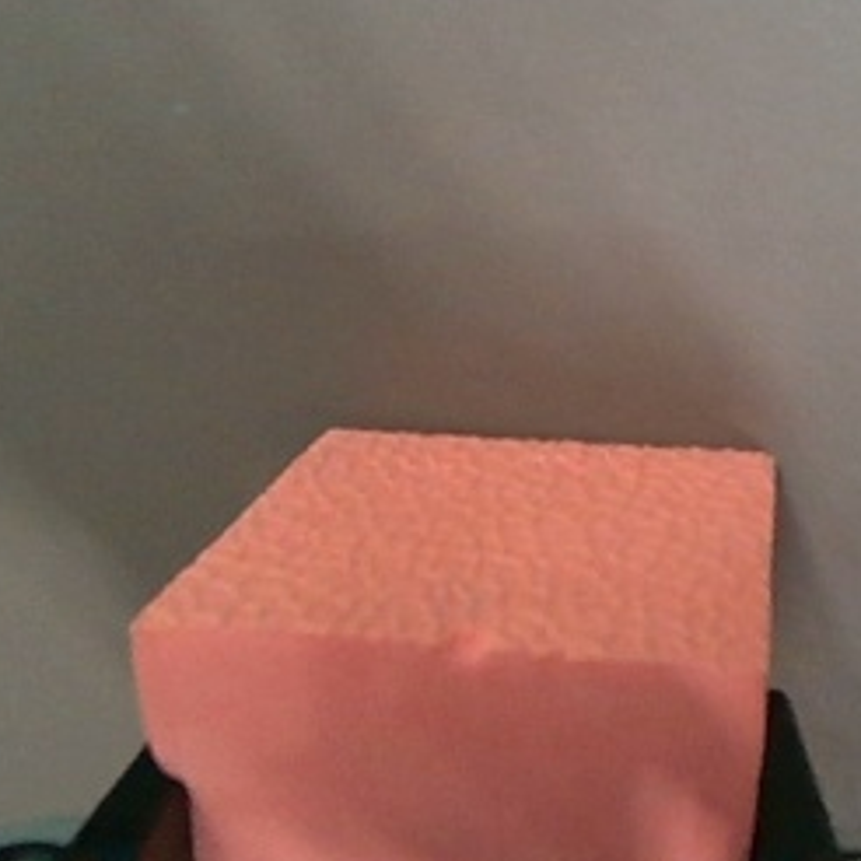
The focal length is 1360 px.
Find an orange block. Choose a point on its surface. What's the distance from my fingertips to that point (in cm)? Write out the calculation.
Where the fingertips would meet: at (485, 797), depth ≈ 16.4 cm
Orange block: at (456, 687), depth ≈ 12.2 cm
Ahead = object depth − fingertip depth = 12.2 − 16.4 = -4.2 cm
Right of the fingertips ≈ 0.0 cm
Down from the fingertips ≈ -2.6 cm
Total distance = √(ahead² + right² + down²) = √((-4.2)² + 0.0² + (-2.6)²) = 4.9 cm
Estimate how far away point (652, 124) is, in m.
0.16
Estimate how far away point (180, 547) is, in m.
0.19
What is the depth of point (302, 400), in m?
0.18
